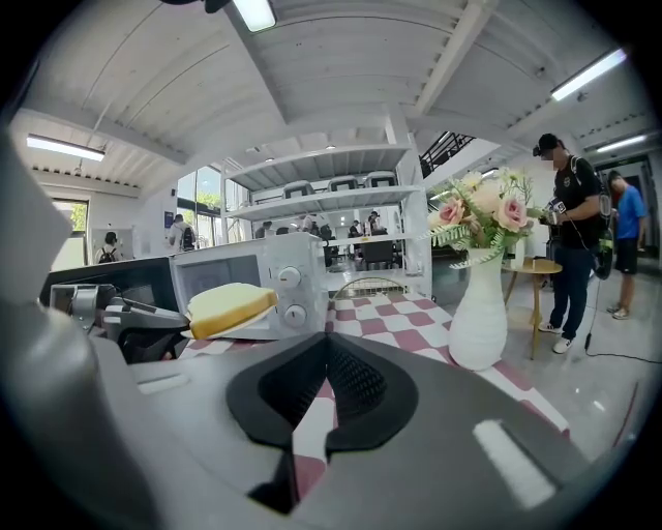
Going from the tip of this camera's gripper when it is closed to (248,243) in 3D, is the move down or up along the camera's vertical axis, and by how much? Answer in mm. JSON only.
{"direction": "up", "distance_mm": 80}

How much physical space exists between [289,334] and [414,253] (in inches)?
63.61

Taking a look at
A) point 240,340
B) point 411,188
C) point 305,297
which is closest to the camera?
point 305,297

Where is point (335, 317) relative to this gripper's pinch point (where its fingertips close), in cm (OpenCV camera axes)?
(2.7, 13.4, 35.4)

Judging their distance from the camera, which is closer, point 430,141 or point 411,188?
point 411,188

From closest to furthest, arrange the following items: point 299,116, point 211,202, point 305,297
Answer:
point 305,297, point 299,116, point 211,202

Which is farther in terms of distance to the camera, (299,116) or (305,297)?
(299,116)

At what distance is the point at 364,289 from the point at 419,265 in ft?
2.115

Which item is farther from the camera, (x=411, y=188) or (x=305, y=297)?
(x=411, y=188)

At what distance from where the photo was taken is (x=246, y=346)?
328mm

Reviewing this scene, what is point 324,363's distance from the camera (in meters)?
0.099

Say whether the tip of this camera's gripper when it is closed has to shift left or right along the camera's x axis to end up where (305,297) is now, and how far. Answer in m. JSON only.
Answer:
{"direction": "left", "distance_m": 0.037}

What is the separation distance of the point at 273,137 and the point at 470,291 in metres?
2.652

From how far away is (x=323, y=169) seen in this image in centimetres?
160.9

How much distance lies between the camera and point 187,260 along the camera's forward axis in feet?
1.067

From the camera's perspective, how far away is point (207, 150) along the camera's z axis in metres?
1.904

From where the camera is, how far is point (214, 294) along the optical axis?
0.199 meters

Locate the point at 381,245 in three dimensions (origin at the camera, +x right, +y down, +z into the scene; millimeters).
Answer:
(715, -147, 2081)

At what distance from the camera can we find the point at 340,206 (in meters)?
1.764

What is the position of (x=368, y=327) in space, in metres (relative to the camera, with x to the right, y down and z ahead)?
(0.103, 0.186, 0.380)

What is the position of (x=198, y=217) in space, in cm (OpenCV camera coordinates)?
(-423.5, -124.7, 409.3)

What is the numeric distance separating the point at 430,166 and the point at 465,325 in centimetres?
606.0

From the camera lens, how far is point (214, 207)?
15.820 feet

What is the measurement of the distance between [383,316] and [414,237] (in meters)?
1.377

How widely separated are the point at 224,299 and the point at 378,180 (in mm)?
1603

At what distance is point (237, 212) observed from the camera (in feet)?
4.670

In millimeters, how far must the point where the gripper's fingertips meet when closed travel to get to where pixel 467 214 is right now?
232
